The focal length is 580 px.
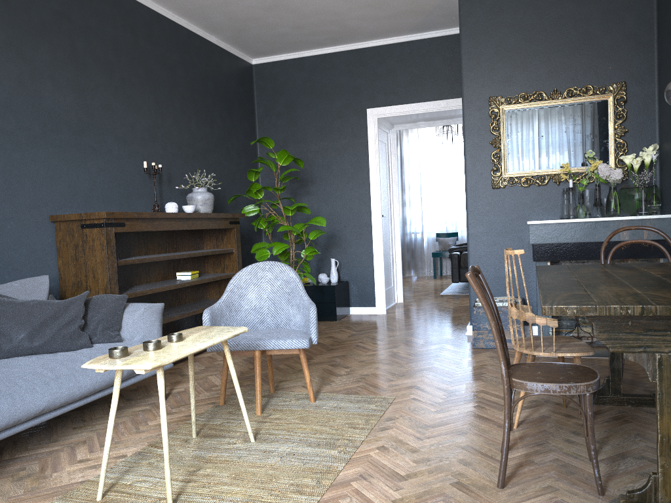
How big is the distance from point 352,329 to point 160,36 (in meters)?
3.18

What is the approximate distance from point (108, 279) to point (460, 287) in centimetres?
600

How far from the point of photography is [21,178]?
366 cm

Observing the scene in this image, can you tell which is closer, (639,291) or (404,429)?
(639,291)

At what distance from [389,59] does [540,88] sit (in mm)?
2016

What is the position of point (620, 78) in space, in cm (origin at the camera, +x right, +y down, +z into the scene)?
(226, -144, 459)

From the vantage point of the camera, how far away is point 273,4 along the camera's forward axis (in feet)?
16.9

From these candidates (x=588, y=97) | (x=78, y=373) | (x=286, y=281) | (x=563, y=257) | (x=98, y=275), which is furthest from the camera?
(x=588, y=97)

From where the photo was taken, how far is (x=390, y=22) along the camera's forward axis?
18.9ft

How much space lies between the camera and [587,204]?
453cm

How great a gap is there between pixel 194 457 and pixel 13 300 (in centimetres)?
131

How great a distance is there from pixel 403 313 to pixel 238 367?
2.66 metres

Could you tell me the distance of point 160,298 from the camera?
492 centimetres

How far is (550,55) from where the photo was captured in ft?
15.6

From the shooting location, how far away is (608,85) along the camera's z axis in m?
4.62

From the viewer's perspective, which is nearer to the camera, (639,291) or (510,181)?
(639,291)

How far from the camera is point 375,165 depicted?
639cm

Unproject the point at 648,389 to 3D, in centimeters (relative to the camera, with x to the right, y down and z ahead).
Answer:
(176, 72, 327)

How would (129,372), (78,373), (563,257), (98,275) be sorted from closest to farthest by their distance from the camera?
(78,373) → (129,372) → (98,275) → (563,257)

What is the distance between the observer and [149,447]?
274cm

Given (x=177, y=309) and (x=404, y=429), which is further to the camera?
(x=177, y=309)

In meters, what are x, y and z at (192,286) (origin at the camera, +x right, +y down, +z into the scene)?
(-1.32, 0.24, 5.39)

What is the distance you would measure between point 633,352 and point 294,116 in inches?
212
